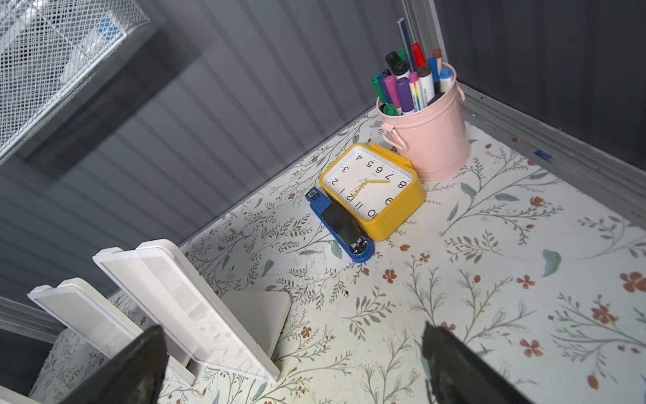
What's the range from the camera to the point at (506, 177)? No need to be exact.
345 mm
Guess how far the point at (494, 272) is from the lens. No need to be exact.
293 mm
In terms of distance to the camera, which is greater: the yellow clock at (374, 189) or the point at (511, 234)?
the yellow clock at (374, 189)
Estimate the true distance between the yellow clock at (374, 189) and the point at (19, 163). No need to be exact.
681 mm
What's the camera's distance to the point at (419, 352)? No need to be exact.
283 mm
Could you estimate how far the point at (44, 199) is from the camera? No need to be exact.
521 mm
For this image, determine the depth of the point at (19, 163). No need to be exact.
469 mm
